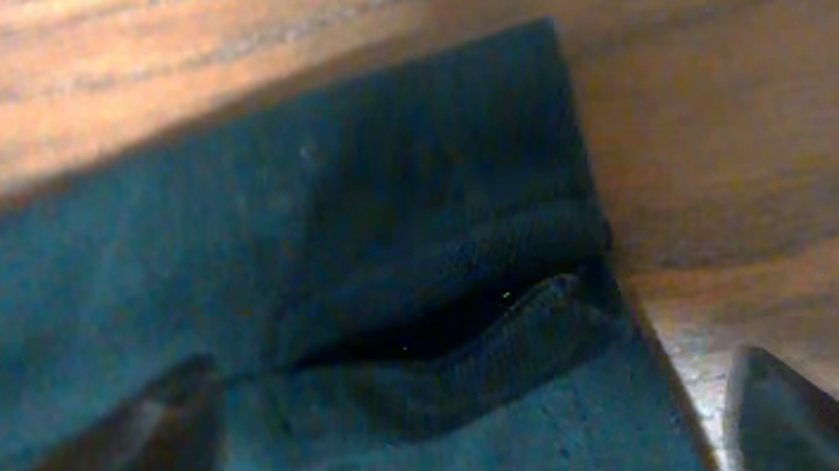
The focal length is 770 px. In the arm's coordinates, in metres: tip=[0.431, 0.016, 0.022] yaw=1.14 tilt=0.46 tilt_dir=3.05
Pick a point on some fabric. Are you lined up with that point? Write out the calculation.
Fabric: pixel (348, 243)
Spot straight below the gripper: (501, 347)
Offset right in the image: about -0.026 m
Offset up in the image: about 0.016 m
Image right, in the arm's axes = (cos(yaw), sin(yaw)) = (cos(1.14), sin(1.14)) = (0.418, 0.909)
Image up, in the arm's axes = (-sin(yaw), cos(yaw)) = (-0.909, 0.418)
Move = offset right * image right + offset up * image up = -0.026 * (0.418, 0.909) + 0.016 * (-0.909, 0.418) = (-0.025, -0.017) m
Goal = tip + move = (0.431, 0.016) + (-0.025, -0.017) = (0.406, -0.001) m
Distance to move = sqrt((-0.025)^2 + (-0.017)^2) = 0.030 m
Lined up (within 0.02 m)? 0.030 >= 0.02, so no
